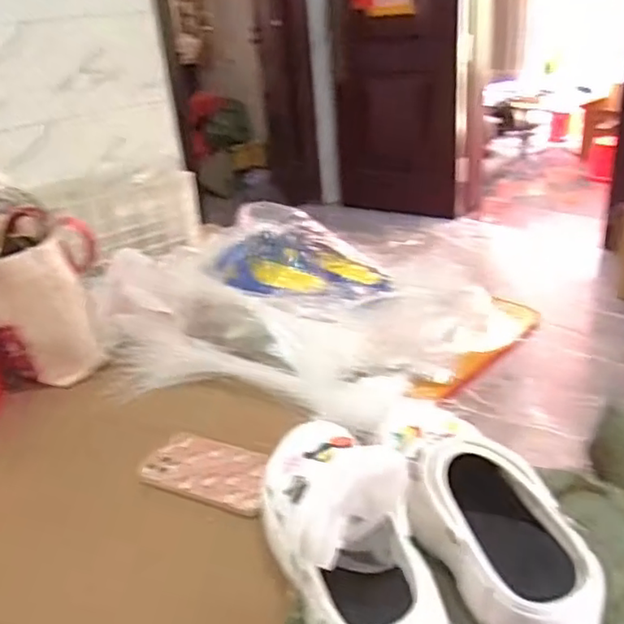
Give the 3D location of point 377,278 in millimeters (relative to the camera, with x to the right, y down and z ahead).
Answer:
(102, -52, 958)

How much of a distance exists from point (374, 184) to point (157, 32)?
114.3 centimetres

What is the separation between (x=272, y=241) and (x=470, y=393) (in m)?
0.978

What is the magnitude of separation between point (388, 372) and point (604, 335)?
1787mm

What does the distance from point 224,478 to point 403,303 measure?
1.134 ft

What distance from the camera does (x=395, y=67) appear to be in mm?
2673

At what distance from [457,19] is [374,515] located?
2.486 m

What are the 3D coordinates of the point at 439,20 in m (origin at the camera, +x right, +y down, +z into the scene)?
(0.525, -1.195, 2.530)

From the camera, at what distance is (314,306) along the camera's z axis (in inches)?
32.05

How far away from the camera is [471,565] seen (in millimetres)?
474

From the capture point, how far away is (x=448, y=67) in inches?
101.56

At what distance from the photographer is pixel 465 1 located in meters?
2.451

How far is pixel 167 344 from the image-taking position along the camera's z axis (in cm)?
86.5

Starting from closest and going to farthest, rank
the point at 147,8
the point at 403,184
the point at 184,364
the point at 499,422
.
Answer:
the point at 184,364 → the point at 499,422 → the point at 147,8 → the point at 403,184

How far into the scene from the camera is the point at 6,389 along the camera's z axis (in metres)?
0.824

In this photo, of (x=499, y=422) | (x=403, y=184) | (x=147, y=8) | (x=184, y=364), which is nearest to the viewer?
(x=184, y=364)

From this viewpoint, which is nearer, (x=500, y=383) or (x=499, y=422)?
(x=499, y=422)

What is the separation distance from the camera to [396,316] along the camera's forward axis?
827 mm

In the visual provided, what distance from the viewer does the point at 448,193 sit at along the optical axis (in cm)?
278.9

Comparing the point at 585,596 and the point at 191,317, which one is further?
the point at 191,317

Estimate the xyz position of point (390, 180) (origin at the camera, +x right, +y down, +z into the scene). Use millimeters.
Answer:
(366, -613, 2879)

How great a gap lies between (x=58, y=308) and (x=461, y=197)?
2291 millimetres

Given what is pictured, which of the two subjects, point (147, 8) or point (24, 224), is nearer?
point (24, 224)
